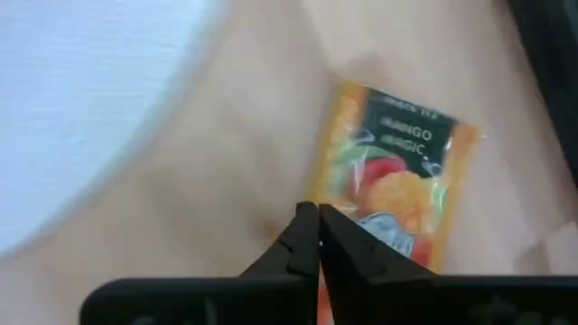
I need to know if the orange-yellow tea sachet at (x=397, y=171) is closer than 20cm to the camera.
yes
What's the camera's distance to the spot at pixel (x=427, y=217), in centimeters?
12.8
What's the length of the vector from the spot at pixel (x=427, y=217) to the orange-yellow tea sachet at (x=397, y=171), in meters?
0.025
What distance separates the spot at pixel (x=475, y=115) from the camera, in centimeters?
13.4
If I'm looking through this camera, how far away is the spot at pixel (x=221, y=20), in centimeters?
11.2
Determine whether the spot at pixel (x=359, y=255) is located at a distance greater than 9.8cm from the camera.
no
